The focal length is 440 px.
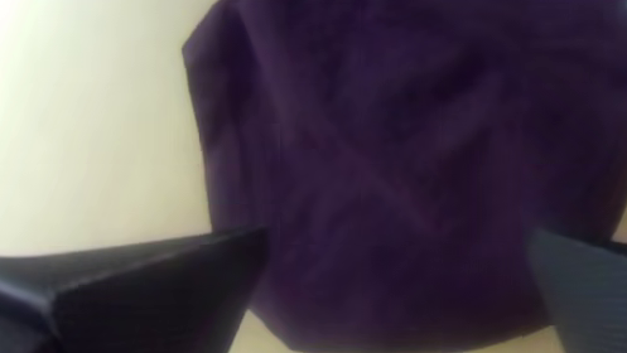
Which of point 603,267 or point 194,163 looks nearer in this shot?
point 603,267

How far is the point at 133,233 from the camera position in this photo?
0.182 meters

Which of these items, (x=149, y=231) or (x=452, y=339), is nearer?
(x=452, y=339)

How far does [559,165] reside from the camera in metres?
0.130

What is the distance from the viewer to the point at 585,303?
7.4 cm

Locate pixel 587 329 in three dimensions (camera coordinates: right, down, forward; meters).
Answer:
(0.055, 0.034, 0.074)

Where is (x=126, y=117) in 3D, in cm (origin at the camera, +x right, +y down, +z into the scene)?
(-8.6, -2.4, 18.4)

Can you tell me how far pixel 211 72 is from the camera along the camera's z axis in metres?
0.176

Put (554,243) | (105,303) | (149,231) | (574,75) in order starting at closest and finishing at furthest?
(105,303), (554,243), (574,75), (149,231)

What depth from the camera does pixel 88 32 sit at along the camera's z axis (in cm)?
18.7

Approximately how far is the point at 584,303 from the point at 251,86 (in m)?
0.140

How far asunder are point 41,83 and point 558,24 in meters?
0.241

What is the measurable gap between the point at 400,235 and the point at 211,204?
80 millimetres

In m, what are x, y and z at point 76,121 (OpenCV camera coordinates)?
(-0.116, -0.022, 0.186)

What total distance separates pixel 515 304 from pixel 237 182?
0.115m

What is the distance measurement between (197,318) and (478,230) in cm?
9.7

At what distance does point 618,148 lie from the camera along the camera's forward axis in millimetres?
131

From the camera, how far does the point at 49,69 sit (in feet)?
0.615

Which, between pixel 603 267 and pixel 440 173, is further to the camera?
pixel 440 173

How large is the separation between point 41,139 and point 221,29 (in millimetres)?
109

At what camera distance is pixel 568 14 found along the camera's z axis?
5.51 inches

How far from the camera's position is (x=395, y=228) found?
145 millimetres

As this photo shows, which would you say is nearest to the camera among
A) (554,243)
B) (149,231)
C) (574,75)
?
(554,243)
